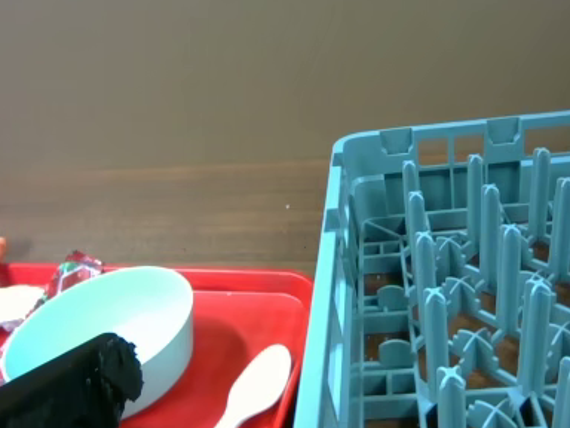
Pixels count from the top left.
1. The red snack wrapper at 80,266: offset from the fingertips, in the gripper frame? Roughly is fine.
Left 25 centimetres, down 17 centimetres, forward 28 centimetres.
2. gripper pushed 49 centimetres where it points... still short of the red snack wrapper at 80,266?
No.
